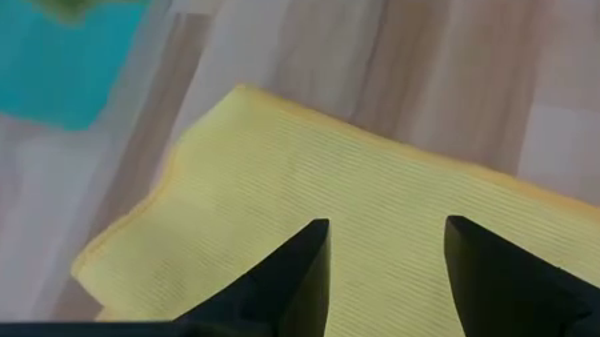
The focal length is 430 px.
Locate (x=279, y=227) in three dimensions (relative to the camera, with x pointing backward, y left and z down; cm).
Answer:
(-19.9, 0.9, 2.7)

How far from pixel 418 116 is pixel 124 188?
6.26 inches

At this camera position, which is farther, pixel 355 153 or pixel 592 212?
pixel 355 153

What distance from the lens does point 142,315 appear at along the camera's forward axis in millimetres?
211

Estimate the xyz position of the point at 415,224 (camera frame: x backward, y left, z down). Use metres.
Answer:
(-0.176, -0.048, 0.023)

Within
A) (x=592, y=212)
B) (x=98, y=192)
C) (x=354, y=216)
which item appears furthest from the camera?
(x=98, y=192)

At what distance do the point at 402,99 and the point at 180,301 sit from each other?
0.139 metres

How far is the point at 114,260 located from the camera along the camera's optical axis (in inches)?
8.87

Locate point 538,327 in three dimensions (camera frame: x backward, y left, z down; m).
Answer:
(-0.060, -0.035, 0.023)

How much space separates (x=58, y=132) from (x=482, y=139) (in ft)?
0.795

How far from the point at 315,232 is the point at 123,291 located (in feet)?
0.516

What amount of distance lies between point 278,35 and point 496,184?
0.137 meters

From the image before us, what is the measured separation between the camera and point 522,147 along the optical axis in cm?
16.9

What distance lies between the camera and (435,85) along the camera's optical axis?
191 millimetres

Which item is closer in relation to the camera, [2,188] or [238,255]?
[238,255]

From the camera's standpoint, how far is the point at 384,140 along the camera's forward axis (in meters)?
0.192

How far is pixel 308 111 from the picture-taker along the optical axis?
210 millimetres

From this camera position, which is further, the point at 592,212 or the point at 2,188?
the point at 2,188

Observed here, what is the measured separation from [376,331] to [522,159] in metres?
0.091

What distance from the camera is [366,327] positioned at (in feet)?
0.563

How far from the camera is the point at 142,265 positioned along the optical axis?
0.721 feet

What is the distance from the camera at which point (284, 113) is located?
214mm

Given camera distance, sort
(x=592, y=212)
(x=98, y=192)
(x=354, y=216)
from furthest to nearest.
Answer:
1. (x=98, y=192)
2. (x=354, y=216)
3. (x=592, y=212)
